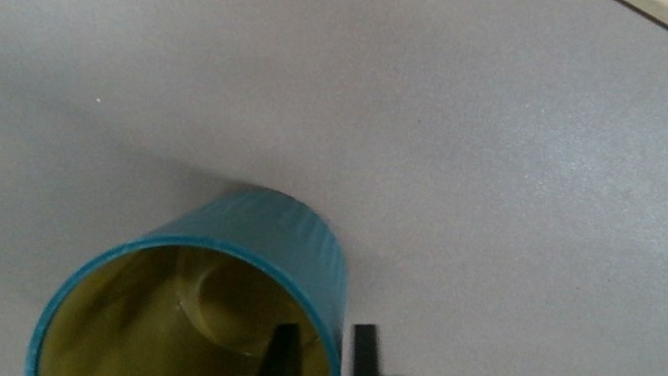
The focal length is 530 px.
Is 4 inches more than the distance from the fingertips to the cup at (212, 323)?
a. Yes
b. No
a
